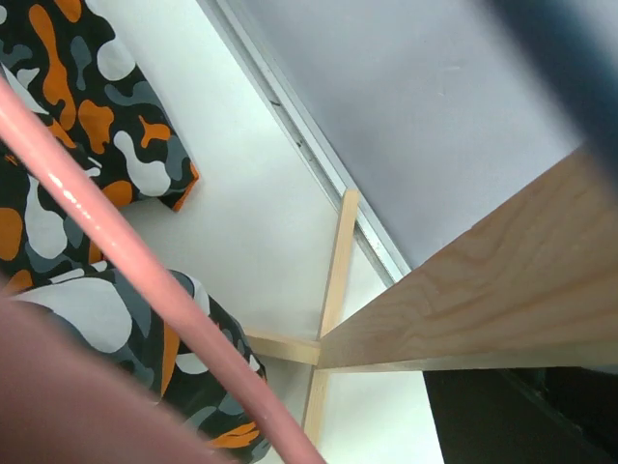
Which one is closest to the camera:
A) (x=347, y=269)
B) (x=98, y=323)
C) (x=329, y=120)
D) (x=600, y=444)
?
(x=600, y=444)

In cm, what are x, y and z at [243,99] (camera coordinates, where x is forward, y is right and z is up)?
(39.8, -6.3, 12.8)

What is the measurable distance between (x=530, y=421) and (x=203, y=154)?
0.347m

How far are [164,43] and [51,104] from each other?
0.129 metres

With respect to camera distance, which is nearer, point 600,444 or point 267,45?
point 600,444

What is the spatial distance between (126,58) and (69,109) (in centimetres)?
7.2

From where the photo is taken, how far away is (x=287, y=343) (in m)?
0.314

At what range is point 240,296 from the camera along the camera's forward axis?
1.124 feet

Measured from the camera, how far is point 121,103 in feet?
1.184

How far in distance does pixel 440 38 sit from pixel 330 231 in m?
0.172

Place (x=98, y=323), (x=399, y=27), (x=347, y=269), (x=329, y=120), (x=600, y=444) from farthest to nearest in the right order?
1. (x=329, y=120)
2. (x=347, y=269)
3. (x=399, y=27)
4. (x=98, y=323)
5. (x=600, y=444)

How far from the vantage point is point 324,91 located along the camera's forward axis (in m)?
0.399

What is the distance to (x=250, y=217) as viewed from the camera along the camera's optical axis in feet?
1.197

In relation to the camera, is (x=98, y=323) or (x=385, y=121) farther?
(x=385, y=121)

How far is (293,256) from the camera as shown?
35.9 cm

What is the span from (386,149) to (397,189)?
38 mm

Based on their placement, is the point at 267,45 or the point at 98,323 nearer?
the point at 98,323

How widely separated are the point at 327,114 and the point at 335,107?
1.4cm

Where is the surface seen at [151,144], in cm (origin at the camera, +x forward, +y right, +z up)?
(35.4, -13.7, 7.6)

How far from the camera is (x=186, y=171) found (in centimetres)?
35.6

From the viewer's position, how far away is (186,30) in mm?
412

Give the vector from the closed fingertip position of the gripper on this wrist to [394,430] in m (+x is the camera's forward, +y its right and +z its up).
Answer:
(0.175, 0.075, -0.136)

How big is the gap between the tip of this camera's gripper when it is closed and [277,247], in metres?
0.212

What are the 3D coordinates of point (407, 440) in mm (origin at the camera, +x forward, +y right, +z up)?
(323, 76, -161)

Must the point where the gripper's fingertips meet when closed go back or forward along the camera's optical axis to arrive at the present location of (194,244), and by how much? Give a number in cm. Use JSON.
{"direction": "forward", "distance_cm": 20.2}

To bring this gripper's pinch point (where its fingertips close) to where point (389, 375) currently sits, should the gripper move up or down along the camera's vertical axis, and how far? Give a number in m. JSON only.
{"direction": "down", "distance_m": 0.098}

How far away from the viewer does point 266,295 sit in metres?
0.346
